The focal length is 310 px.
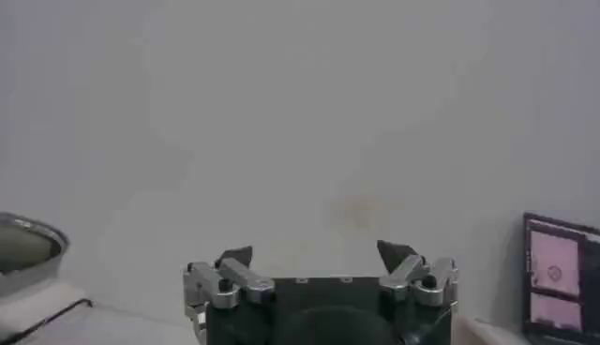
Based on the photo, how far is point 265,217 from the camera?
2.147 feet

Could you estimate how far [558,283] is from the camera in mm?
641

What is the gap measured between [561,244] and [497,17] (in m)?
0.516

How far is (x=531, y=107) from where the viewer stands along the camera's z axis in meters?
0.672

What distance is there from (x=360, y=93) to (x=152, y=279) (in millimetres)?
597

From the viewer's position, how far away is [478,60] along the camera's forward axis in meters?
0.663

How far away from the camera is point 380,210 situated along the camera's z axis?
66.3 centimetres

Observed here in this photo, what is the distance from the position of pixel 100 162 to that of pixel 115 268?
0.748 feet

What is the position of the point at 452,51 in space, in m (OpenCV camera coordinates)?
(0.327, -0.273, 0.659)

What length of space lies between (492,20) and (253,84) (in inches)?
21.26

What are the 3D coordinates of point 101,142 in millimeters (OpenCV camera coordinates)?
(-429, -72, 647)

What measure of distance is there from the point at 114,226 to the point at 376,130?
1.954 ft

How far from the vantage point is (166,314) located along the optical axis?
647 millimetres

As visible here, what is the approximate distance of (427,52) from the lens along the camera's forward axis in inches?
25.87

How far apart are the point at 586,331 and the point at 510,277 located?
153mm

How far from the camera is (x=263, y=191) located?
2.143 feet

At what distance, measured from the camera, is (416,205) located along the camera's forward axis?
66.7 cm

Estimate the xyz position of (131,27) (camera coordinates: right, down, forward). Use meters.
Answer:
(-0.364, -0.318, 0.645)
